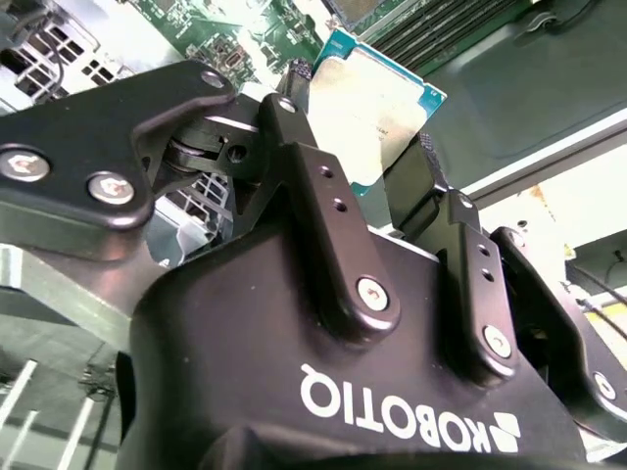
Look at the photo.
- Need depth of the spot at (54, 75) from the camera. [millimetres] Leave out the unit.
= 275
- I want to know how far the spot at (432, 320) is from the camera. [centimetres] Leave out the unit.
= 7.4
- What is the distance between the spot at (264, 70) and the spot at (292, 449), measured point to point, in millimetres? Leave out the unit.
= 253
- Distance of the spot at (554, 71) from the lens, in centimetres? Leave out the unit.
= 22.8
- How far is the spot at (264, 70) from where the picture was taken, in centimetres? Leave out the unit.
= 25.8
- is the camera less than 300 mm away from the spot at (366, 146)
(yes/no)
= yes
